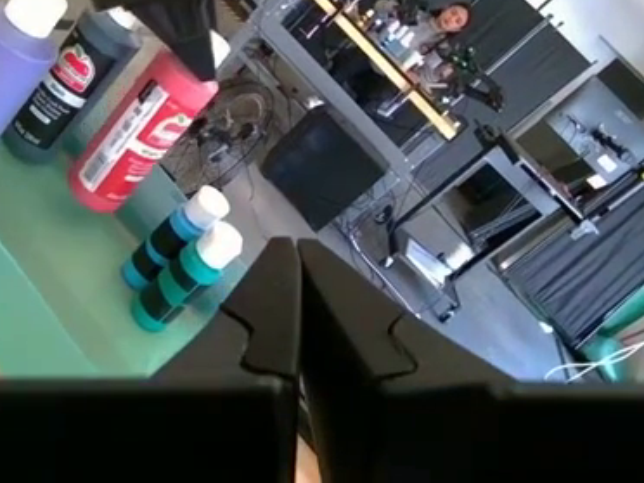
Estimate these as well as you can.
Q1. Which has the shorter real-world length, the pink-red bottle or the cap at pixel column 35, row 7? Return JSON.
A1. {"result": "cap"}

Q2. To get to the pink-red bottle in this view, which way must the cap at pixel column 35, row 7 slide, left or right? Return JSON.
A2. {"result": "right"}

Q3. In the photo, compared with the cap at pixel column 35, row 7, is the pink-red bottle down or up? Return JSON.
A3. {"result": "down"}

